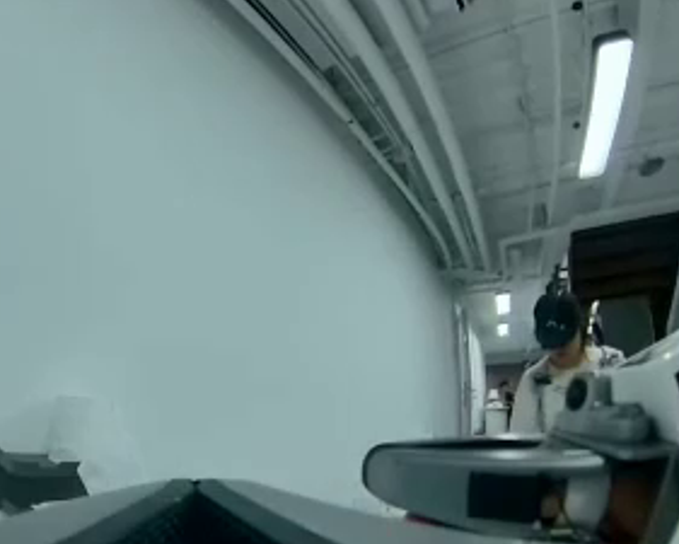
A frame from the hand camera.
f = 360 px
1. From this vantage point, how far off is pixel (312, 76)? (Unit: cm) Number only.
153.7
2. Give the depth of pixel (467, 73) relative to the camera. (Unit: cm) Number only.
218.8
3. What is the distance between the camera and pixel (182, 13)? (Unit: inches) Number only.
38.3
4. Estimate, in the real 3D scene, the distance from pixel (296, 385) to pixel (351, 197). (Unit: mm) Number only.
1127
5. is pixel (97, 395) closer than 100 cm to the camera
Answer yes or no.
Yes.
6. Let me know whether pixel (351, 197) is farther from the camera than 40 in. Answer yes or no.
Yes.
